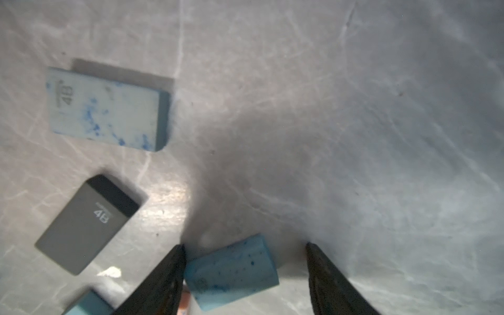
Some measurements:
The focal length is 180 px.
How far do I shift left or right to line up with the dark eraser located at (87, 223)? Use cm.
left 7.5 centimetres
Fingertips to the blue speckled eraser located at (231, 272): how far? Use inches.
approx. 0.4 inches
